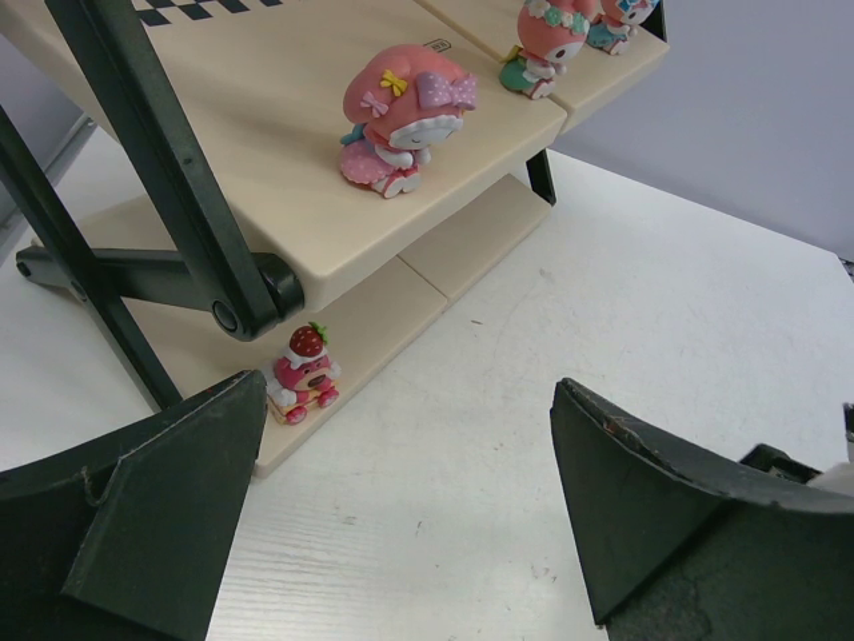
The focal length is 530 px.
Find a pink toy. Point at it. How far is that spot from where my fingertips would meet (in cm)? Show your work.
Where the fingertips would meet: at (406, 386), depth ~ 14.9 cm
Pink toy: at (410, 96), depth ~ 18.7 cm
Forward = object depth - fingertip depth = 18.7 - 14.9 = 3.8 cm
Right of the fingertips ~ 0.0 cm
Down from the fingertips ~ -9.9 cm
Total distance = sqrt(forward**2 + right**2 + down**2) = sqrt(3.8**2 + 0.0**2 + (-9.9)**2) = 10.6 cm
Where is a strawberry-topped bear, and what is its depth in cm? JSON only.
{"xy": [303, 374], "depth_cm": 34.3}
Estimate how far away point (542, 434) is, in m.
0.475
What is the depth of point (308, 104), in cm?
24.9
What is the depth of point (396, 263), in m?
0.495
